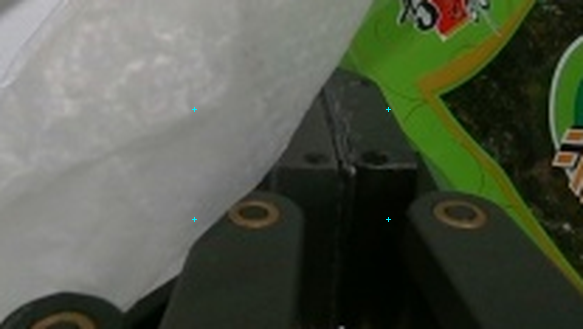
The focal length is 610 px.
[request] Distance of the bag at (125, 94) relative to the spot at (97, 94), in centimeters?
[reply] 0.5 centimetres
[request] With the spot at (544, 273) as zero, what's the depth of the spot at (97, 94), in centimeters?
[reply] 3.2 centimetres
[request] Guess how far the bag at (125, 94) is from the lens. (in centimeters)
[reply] 9.8 centimetres
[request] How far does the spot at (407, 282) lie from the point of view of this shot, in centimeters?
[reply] 8.1 centimetres
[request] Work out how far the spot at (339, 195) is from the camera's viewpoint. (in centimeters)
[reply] 8.4 centimetres
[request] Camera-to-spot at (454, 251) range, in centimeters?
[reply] 6.9 centimetres
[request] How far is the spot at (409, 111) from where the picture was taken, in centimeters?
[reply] 11.2 centimetres
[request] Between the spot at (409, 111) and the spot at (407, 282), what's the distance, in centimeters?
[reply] 4.0 centimetres
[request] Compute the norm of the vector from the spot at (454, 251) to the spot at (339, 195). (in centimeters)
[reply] 1.9 centimetres
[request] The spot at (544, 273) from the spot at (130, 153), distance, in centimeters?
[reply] 6.2 centimetres
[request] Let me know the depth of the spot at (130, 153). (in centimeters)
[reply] 9.7 centimetres
